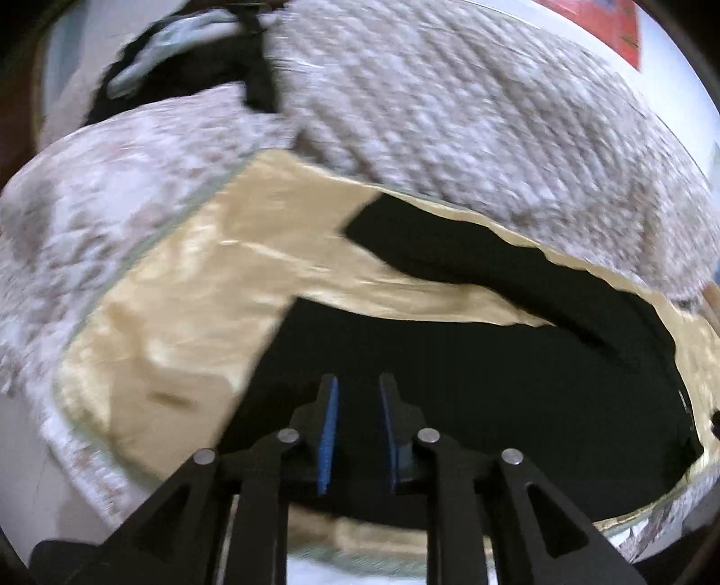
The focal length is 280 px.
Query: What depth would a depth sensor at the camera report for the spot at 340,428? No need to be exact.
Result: around 16 centimeters
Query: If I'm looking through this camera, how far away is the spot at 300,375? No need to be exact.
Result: around 18 centimeters
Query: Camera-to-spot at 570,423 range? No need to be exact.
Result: around 17 centimeters
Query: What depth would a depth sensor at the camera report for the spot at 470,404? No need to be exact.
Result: around 18 centimeters
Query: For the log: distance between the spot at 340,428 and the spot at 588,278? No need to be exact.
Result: around 45 centimeters
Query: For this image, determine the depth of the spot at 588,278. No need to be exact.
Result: around 33 centimeters
